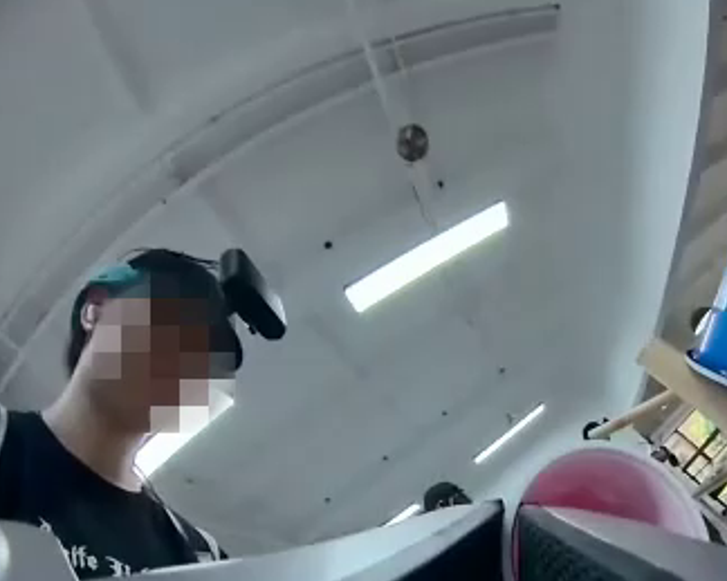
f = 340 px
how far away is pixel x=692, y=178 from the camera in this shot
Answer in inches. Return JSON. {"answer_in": 64}
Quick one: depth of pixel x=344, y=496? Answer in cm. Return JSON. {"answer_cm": 454}
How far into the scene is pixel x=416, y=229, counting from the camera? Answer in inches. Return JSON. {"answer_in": 118}
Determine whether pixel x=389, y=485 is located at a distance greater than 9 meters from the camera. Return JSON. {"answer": false}
